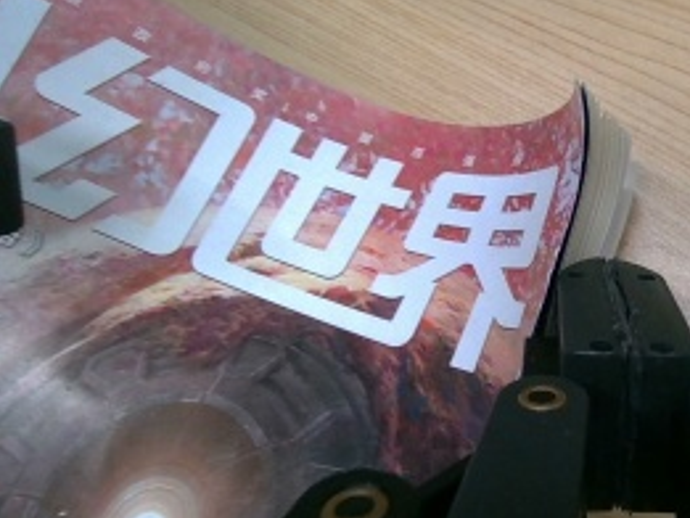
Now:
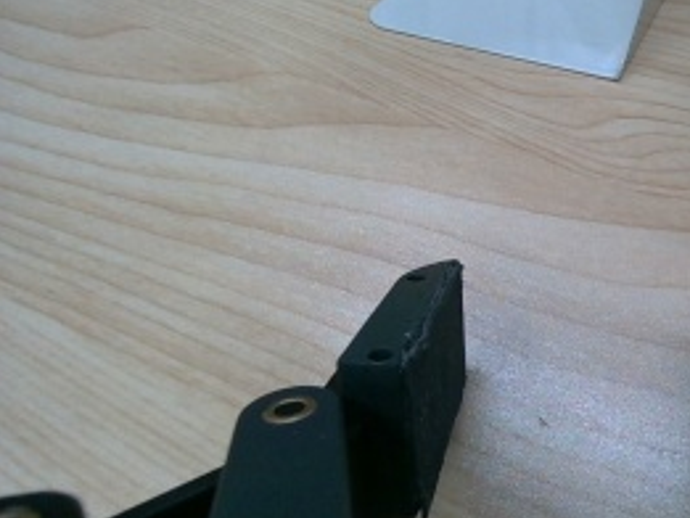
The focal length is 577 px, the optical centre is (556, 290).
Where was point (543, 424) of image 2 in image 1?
out of view
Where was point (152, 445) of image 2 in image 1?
out of view
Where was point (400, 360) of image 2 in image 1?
on the gripper
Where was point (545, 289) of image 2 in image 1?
out of view
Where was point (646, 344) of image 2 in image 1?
out of view
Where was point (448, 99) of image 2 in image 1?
out of view
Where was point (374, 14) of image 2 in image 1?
out of view
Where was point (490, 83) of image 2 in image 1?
out of view
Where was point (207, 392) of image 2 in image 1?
out of view
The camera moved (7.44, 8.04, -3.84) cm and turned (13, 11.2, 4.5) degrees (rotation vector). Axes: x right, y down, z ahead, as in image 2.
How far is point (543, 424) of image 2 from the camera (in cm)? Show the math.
In image 1: out of view, so can't triangulate
Estimated depth: about 10.2 cm
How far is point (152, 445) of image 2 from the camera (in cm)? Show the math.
In image 1: out of view, so can't triangulate
Estimated depth: about 9.9 cm
